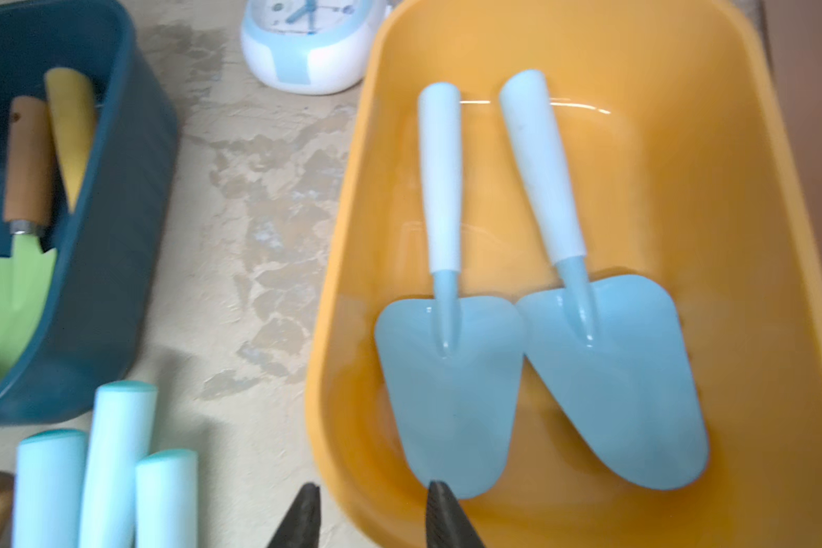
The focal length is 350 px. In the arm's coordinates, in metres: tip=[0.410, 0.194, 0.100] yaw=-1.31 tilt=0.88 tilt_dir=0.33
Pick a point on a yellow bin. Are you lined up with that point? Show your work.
Yellow bin: pixel (744, 272)
Going straight down, the gripper lands at: (378, 506)
Error right in the image ≈ 0.143 m
Error up in the image ≈ 0.078 m
Image right, in the arm's axes = (cos(yaw), sin(yaw)) = (cos(-1.31), sin(-1.31)) = (0.258, -0.966)
Image up, in the arm's axes = (-sin(yaw), cos(yaw)) = (0.966, 0.258)
Move = error right × image right + error up × image up = 0.143 × (0.258, -0.966) + 0.078 × (0.966, 0.258) = (0.112, -0.118) m
Goal = tip + move = (0.410, 0.194) + (0.112, -0.118) = (0.522, 0.076) m
Length of the move = √(0.112² + (-0.118)²) = 0.163 m
Lined up (within 0.02 m)? 0.163 ≥ 0.02, so no
